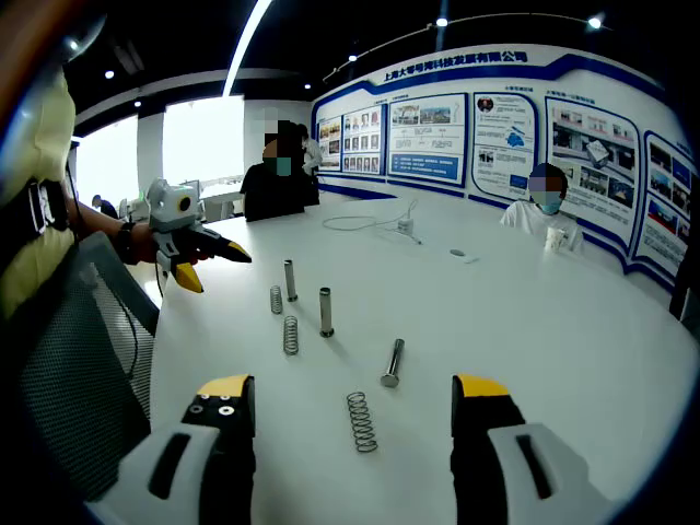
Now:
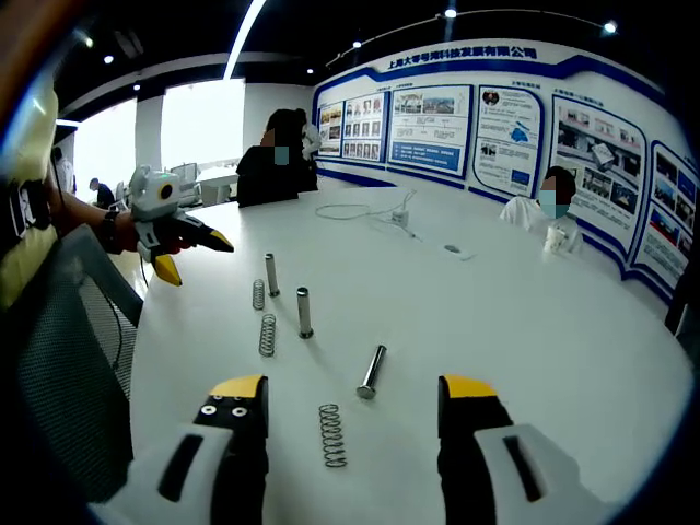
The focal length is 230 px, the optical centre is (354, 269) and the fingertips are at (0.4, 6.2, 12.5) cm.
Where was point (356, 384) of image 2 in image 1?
[378, 374]
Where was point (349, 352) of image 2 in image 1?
[368, 347]
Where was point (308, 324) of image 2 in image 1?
[329, 323]
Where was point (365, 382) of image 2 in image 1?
[388, 371]
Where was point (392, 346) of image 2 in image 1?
[407, 341]
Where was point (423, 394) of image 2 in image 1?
[438, 390]
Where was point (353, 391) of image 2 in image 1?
[377, 380]
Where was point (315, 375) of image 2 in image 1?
[338, 369]
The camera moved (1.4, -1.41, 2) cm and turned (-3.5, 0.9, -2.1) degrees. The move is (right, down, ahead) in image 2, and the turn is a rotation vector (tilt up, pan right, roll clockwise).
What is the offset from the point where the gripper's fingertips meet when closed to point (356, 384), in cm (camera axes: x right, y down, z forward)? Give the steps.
Same point in image 1: (378, 374)
Lens distortion: small
Without the rotation = (378, 374) rotated by (3.5, -0.9, 2.1) degrees = (370, 358)
Parallax in y = 358 − 384 = -26 px
Pixels from centre = 358 − 269 = 89 px
Depth = (focal length × move down − pixels from centre × move ahead) / parallax = (230 × (-1.41) − 89 × 2) / (-26) = (-324.3 − 178) / (-26) = -502.3 / (-26) = 19.3 cm
Right of the camera ≈ 0.1 cm
Down from the camera ≈ 10.6 cm
From the fingertips = (right, down, depth) − fingertips = (0.1, 10.6, 19.3) − (0.4, 6.2, 12.5) = (-0.3, 4.4, 6.8) cm
Between the fingers? no
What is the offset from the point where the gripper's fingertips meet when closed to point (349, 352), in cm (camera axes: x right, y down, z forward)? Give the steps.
Same point in image 1: (368, 347)
Lens distortion: small
Without the rotation = (368, 347) rotated by (3.5, -0.9, 2.1) degrees = (362, 332)
Parallax in y = 332 − 352 = -20 px
Pixels from centre = 332 − 269 = 63 px
Depth = (focal length × move down − pixels from centre × move ahead) / parallax = (230 × (-1.41) − 63 × 2) / (-20) = (-324.3 − 126) / (-20) = -450.3 / (-20) = 22.5 cm
Right of the camera ≈ -0.5 cm
Down from the camera ≈ 8.5 cm
From the fingertips = (right, down, depth) − fingertips = (-0.5, 8.5, 22.5) − (0.4, 6.2, 12.5) = (-0.9, 2.3, 10.0) cm
Between the fingers? no
